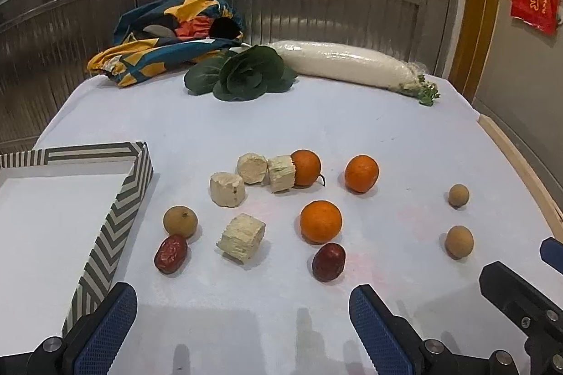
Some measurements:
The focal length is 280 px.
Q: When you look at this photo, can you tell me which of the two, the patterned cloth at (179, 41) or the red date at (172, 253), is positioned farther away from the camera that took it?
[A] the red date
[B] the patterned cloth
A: B
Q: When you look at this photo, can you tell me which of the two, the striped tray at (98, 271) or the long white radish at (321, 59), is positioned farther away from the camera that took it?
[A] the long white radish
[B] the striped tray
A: A
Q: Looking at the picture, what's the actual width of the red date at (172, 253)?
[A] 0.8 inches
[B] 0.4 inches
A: A
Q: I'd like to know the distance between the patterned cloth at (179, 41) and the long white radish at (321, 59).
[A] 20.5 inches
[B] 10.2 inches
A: B
